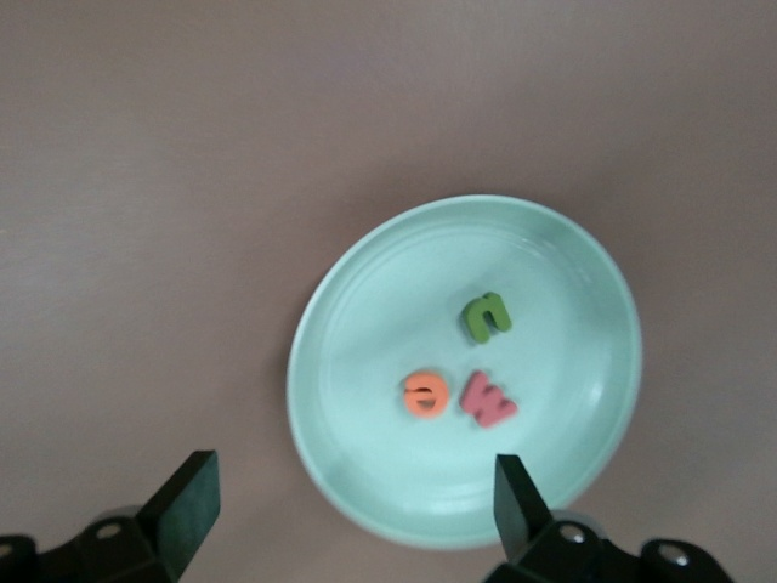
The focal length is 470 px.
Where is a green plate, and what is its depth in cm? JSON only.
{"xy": [363, 304], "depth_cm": 25.4}
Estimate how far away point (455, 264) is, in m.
0.260
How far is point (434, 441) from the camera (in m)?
0.279
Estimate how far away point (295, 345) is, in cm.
23.4
